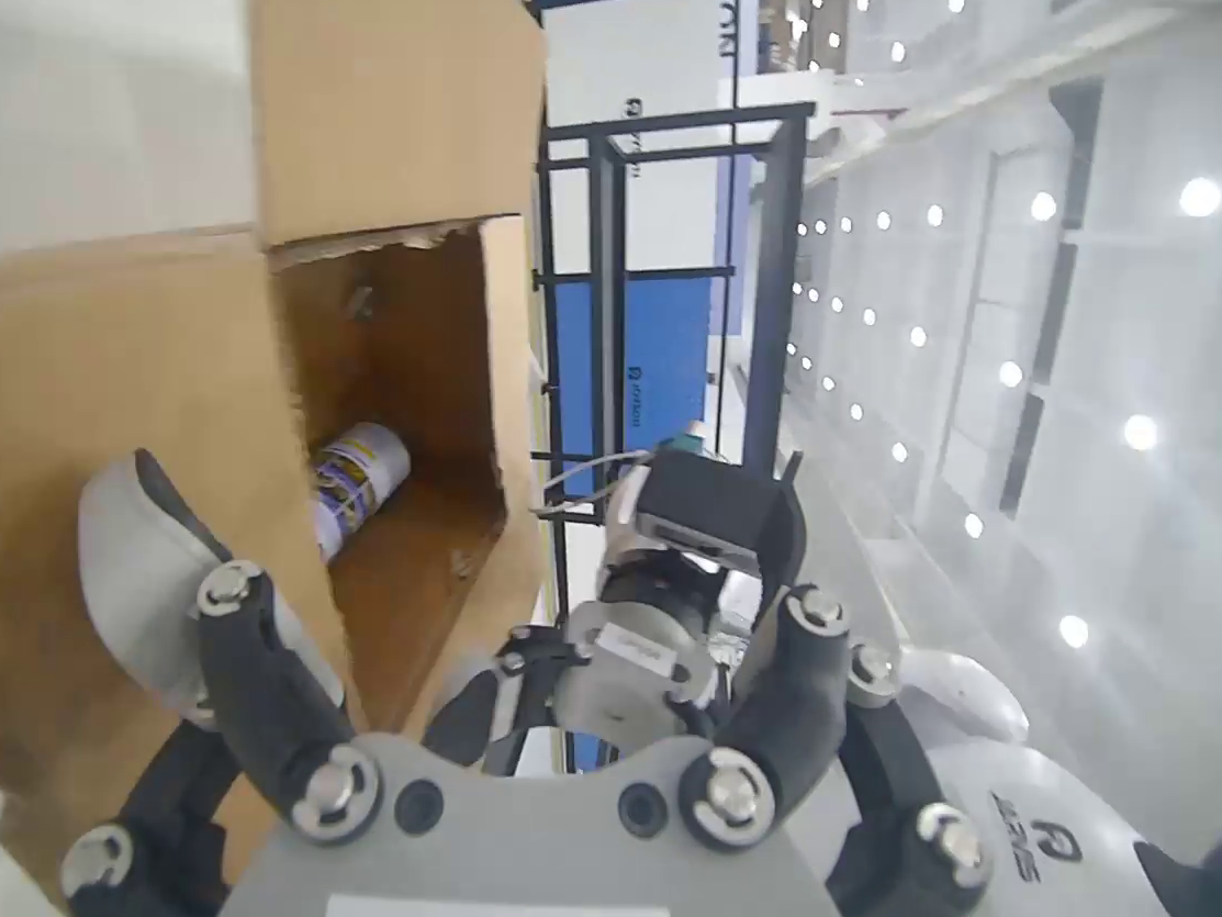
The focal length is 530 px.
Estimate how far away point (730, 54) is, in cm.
264.7
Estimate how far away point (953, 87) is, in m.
3.682
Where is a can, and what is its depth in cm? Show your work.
Position in the image: (359, 482)
Opposite edges: (316, 456), (376, 512)
Apparent span = √((376 - 316)² + (512 - 456)²) = 82 px
Actual span ≈ 6.1 cm
Distance from the camera = focal length × actual span / apparent span = 530 × 6.1 / 82 = 39.4 cm
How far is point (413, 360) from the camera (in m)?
0.481
